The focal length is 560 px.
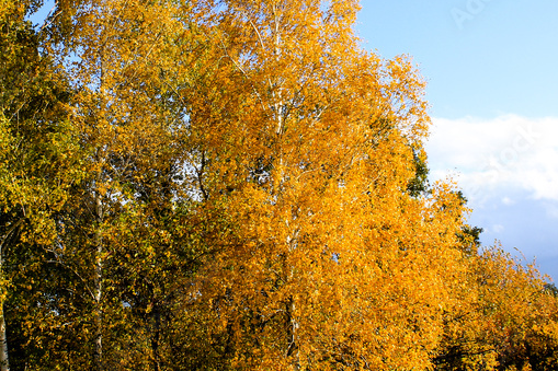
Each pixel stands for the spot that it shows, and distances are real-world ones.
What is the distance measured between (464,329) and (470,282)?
3.01 m

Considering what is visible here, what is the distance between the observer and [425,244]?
34.8 feet

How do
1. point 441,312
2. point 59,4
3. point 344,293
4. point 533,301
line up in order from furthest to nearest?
point 533,301 → point 59,4 → point 441,312 → point 344,293

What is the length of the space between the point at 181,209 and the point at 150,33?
439 cm

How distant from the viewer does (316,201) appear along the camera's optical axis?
390 inches

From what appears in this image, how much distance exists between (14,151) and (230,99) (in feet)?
17.4

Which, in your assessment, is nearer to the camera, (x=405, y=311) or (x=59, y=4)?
(x=405, y=311)

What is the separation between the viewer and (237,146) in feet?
36.1

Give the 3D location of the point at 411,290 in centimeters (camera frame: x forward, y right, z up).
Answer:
(992, 222, -179)

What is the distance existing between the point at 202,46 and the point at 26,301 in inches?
290

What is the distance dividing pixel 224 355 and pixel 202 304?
2010 mm

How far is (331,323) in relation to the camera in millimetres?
9960

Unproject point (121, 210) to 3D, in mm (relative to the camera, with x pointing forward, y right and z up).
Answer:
(12490, -3639, -579)

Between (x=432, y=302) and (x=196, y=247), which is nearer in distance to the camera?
(x=432, y=302)

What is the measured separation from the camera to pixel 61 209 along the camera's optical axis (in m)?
12.8

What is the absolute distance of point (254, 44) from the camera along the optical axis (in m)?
11.2

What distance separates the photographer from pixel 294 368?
9.77 metres

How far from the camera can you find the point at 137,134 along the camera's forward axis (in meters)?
12.9

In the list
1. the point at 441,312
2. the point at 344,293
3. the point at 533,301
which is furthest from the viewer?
the point at 533,301

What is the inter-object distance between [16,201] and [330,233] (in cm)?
669

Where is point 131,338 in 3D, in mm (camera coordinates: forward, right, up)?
(12951, -3520, -3630)

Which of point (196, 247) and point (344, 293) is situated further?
point (196, 247)

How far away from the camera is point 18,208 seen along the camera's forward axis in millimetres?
12780
